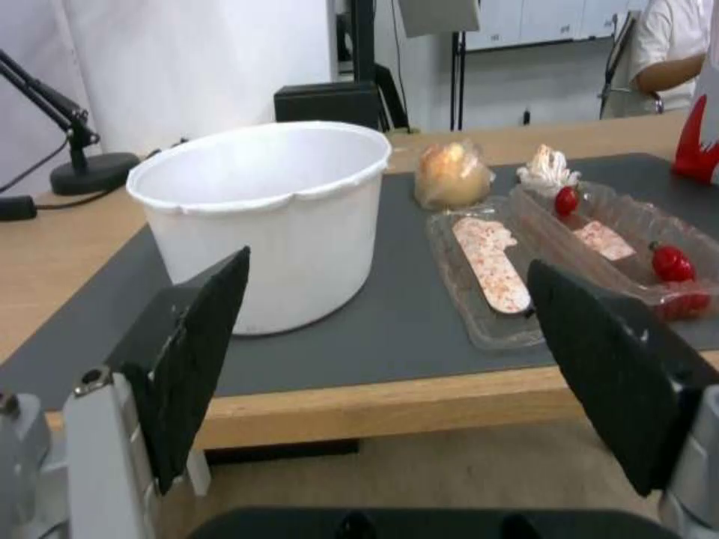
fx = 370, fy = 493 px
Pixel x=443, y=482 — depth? 109.9 cm.
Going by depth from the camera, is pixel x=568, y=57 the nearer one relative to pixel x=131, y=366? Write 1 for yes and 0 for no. 0
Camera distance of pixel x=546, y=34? 275.6 cm.
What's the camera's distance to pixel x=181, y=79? 81.4 cm.
